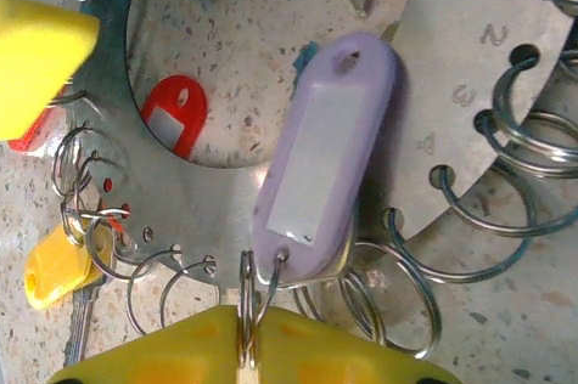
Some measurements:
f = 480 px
Zoomed in at the top of this image and scrolling down, which of the pale purple key near (318, 164) or the silver key near (85, 295) comes into view first?
Answer:
the pale purple key
Which way should a wrist camera swing, left or right, to re-center its view from the pale purple key near (318, 164) to the silver key near (85, 295)?
Answer:
left
If a portrait-mode effect kept the foreground crisp and blurred the background, which of the pale purple key near (318, 164) or the silver key near (85, 295) would end up blurrier?
Answer:
the silver key
